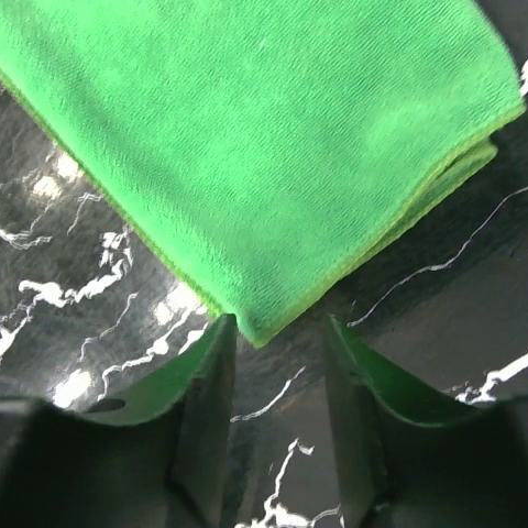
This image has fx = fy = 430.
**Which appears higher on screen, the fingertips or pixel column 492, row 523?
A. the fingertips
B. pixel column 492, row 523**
A

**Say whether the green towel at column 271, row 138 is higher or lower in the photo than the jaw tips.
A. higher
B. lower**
A

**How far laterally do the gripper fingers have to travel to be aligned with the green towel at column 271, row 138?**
Left 0.003 meters

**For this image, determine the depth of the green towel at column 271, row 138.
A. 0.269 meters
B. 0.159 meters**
B

